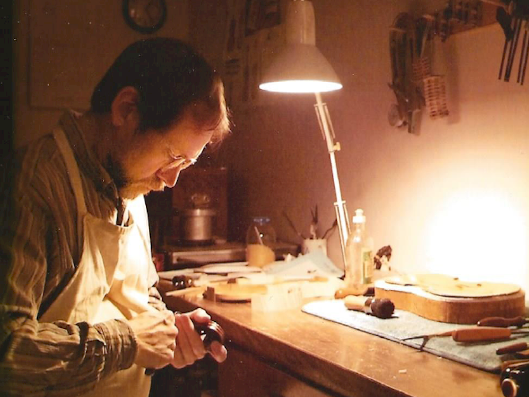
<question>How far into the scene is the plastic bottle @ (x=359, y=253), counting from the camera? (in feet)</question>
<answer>7.6 feet.</answer>
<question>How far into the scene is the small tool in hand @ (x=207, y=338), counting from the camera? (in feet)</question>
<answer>5.8 feet.</answer>
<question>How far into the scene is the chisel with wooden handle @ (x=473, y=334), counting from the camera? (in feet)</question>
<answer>5.8 feet.</answer>
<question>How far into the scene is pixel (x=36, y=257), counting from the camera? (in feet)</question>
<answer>5.3 feet.</answer>
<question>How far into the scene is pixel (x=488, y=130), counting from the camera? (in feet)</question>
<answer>7.5 feet.</answer>
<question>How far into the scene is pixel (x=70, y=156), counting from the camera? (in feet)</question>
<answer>5.5 feet.</answer>
